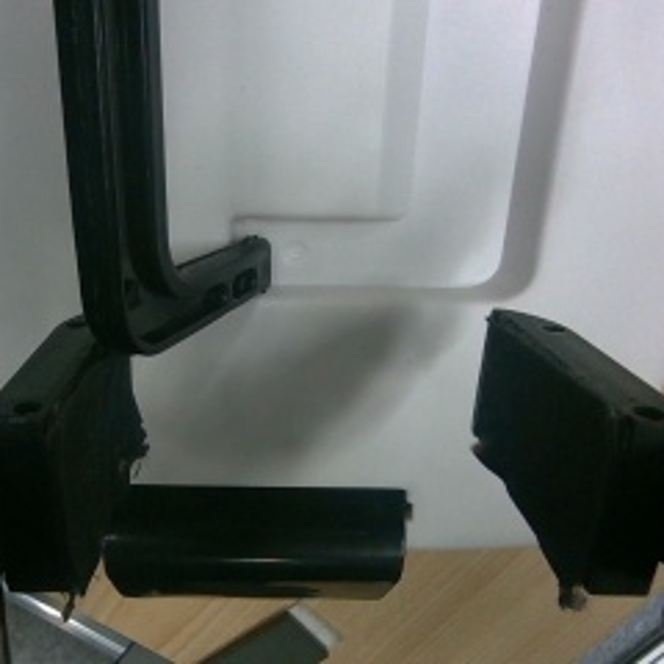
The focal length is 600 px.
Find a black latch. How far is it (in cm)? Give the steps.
Location: (258, 540)
Edge pixels: (255, 594), (256, 487)
Apparent size = √((256 - 255)² + (594 - 487)²) = 107 px
Actual size ≈ 2.5 cm
Distance from the camera = focal length × actual size / apparent size = 600 × 2.5 / 107 = 14.0 cm
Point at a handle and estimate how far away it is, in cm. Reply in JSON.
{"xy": [120, 178], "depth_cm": 6.8}
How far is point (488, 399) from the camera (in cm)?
9.6
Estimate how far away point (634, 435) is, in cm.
6.7
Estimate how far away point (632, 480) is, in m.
0.069
